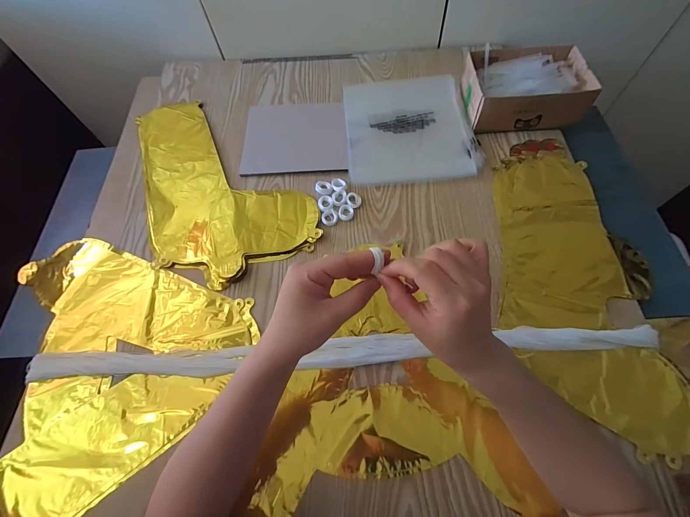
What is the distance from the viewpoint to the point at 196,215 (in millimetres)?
531

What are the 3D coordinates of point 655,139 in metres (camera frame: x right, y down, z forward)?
(1.035, -0.398, 1.094)

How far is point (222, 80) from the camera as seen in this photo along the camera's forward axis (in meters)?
0.686

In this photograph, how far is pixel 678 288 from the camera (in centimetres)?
46.6

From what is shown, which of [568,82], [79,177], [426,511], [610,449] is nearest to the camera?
[610,449]

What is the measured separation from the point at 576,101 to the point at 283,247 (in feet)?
1.688

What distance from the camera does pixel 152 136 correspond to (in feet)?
2.006

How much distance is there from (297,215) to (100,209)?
342 millimetres

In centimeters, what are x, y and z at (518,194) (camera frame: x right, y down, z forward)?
(27.1, -9.9, 51.1)

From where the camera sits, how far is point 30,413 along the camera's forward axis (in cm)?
41.4

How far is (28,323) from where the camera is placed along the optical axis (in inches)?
20.16

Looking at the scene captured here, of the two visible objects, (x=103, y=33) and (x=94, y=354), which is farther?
(x=103, y=33)

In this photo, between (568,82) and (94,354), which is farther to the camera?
(568,82)

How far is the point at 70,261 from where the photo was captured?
51.4 cm

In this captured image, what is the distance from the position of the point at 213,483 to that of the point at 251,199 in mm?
389

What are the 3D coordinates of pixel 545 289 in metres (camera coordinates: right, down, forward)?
(0.271, 0.042, 0.442)

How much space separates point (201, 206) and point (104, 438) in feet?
1.116

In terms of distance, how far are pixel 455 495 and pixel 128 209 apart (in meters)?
0.622

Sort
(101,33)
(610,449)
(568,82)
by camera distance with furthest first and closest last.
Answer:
1. (101,33)
2. (568,82)
3. (610,449)

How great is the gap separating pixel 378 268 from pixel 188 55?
1443mm

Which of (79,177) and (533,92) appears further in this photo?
(79,177)

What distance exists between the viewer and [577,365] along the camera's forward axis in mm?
400

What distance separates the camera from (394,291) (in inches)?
10.24
